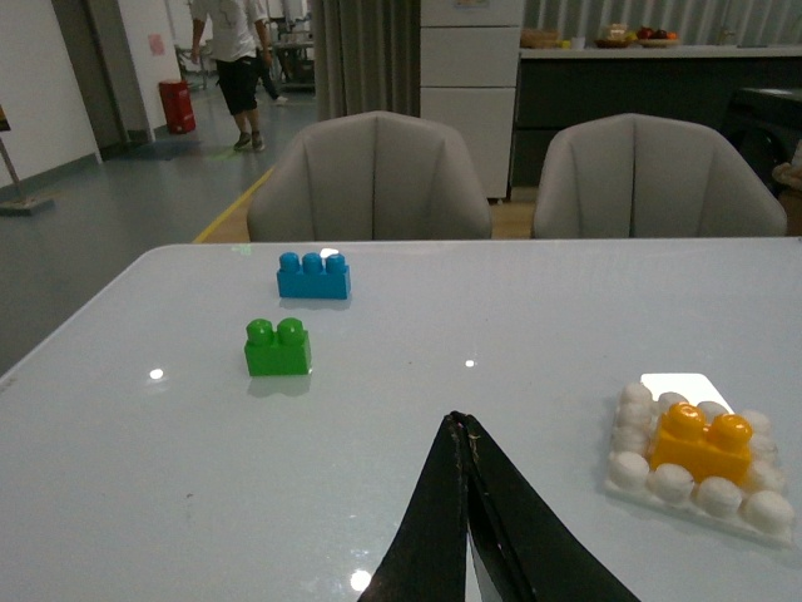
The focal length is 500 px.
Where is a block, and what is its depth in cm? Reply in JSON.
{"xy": [316, 279], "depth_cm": 67.4}
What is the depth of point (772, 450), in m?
0.394
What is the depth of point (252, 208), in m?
0.978
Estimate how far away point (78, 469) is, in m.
0.442
